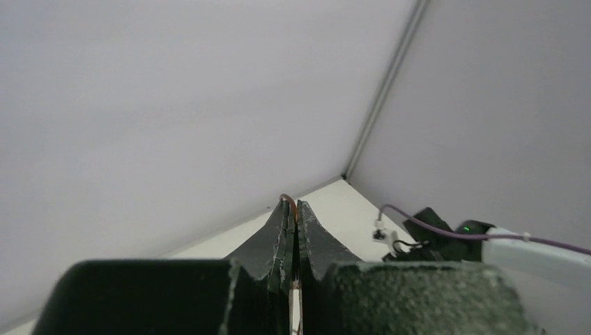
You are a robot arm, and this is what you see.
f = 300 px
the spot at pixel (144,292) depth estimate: 0.03 m
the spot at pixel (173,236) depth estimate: 0.74 m
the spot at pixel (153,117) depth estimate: 0.51 m
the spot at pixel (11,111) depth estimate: 0.38 m
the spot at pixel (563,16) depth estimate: 0.60 m
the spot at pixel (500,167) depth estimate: 0.77 m
